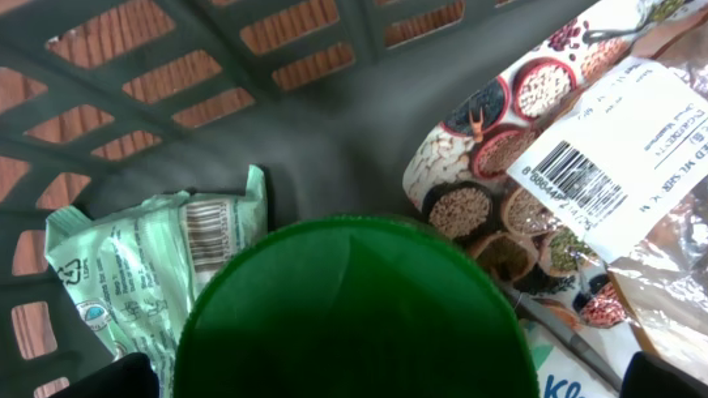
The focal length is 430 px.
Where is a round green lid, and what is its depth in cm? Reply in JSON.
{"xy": [352, 347], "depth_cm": 7.5}
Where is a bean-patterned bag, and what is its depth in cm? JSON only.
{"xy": [493, 152], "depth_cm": 13.1}
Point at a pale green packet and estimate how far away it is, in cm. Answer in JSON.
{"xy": [141, 261], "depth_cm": 14.2}
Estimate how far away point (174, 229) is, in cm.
14.2
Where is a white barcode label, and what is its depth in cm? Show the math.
Position in the image: (597, 152)
Edges: (562, 220), (692, 90)
Size in pixels = √((692 − 562)² + (220 − 90)²) = 184 px
Physical size ≈ 5.0 cm
Distance = focal length × physical size / size in pixels = 430 × 5.0 / 184 = 11.7 cm
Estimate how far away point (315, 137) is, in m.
0.155
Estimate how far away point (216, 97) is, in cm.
13.4
